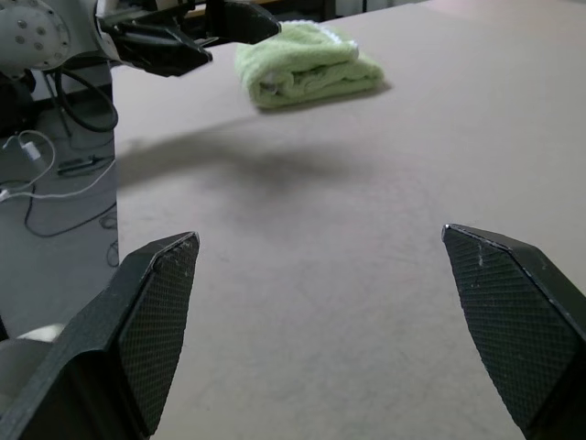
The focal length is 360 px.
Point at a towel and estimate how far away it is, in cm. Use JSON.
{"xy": [308, 63], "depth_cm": 39.8}
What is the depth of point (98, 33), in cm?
27.8
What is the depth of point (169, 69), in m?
0.247
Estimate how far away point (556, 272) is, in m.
0.069
